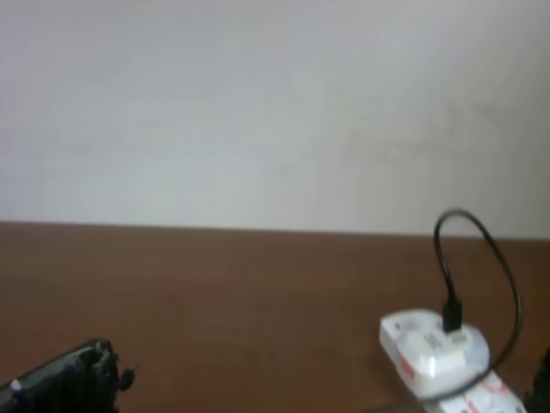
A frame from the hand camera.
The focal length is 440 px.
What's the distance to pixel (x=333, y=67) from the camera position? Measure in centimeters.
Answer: 41.7
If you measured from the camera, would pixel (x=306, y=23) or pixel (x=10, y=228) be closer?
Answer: pixel (x=306, y=23)
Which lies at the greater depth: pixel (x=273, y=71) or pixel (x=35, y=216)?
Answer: pixel (x=35, y=216)
